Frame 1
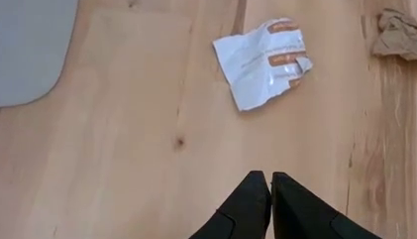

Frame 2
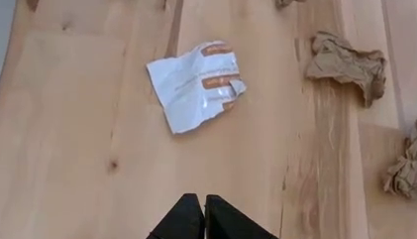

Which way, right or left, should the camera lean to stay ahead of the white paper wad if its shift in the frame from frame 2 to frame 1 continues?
right
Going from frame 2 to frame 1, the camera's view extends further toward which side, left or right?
left
